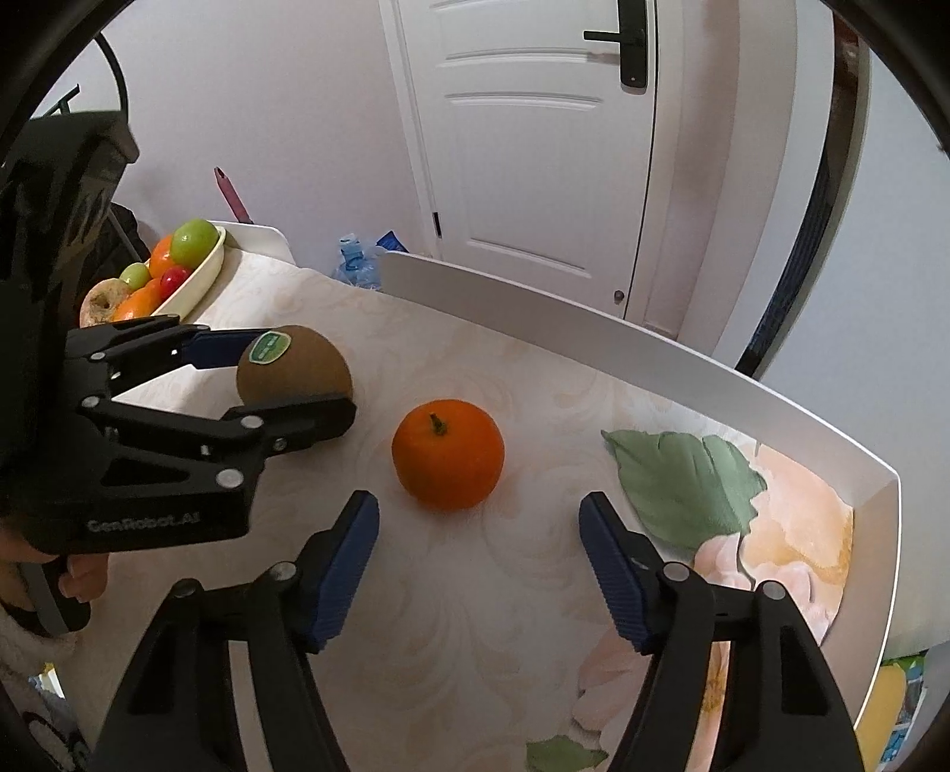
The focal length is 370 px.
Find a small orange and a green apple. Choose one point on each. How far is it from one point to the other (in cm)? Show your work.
Small orange: pixel (446, 446), depth ≈ 11.1 cm
Green apple: pixel (193, 242), depth ≈ 23.0 cm
Offset in the image plane ≈ 29.4 cm
Depth offset = 23.0 − 11.1 = 11.9 cm
Distance = √(offset in the image plane² + depth offset²) = √(29.4² + 11.9²) = 31.7 cm
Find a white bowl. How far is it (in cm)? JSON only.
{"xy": [202, 277], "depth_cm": 23.0}
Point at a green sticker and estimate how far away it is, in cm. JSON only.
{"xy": [272, 344], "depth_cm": 13.7}
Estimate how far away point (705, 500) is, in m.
0.11
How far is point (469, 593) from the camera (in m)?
0.11
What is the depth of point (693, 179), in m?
0.64
